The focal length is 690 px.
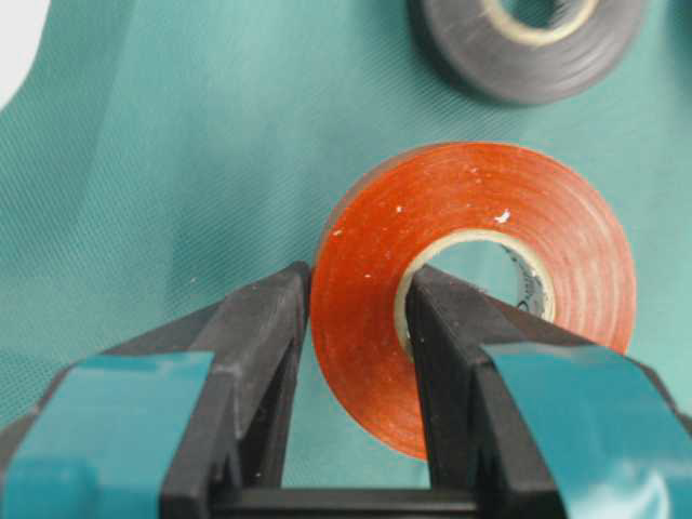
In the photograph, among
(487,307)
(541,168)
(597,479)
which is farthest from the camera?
(541,168)

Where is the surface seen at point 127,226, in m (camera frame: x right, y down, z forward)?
(-0.059, -0.008, 0.195)

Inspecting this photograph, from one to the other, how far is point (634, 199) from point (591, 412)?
175 millimetres

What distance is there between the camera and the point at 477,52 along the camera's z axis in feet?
0.632

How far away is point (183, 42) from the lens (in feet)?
0.631

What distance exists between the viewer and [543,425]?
0.070 m

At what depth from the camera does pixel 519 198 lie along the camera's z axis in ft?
0.434

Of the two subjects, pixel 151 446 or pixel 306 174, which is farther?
pixel 306 174

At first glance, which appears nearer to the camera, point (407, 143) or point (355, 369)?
point (355, 369)

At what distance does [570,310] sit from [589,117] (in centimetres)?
10.8

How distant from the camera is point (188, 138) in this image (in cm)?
19.6

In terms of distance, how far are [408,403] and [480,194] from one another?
0.146ft

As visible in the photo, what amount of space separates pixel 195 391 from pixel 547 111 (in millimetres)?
173

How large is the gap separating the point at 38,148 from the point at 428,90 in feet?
0.372

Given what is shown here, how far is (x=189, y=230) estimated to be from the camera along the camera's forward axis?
19.9cm

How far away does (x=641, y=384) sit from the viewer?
2.91 inches

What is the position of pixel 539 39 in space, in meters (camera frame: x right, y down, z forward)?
(0.058, -0.061, 0.196)

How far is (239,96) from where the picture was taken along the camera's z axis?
0.648ft

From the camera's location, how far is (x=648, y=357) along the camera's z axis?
0.761ft

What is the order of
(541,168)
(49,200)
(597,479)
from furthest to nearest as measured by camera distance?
1. (49,200)
2. (541,168)
3. (597,479)

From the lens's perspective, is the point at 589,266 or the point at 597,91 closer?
the point at 589,266

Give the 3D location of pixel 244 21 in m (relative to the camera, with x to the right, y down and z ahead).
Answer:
(-0.025, -0.066, 0.195)

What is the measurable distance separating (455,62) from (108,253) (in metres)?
0.111
